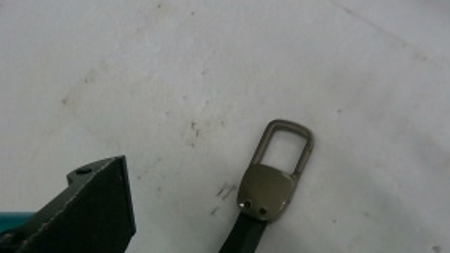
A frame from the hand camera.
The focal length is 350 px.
the metal clasp @ <268, 184> length estimate (cm) = 4.3
true width of the metal clasp @ <268, 184> (cm) = 2.0
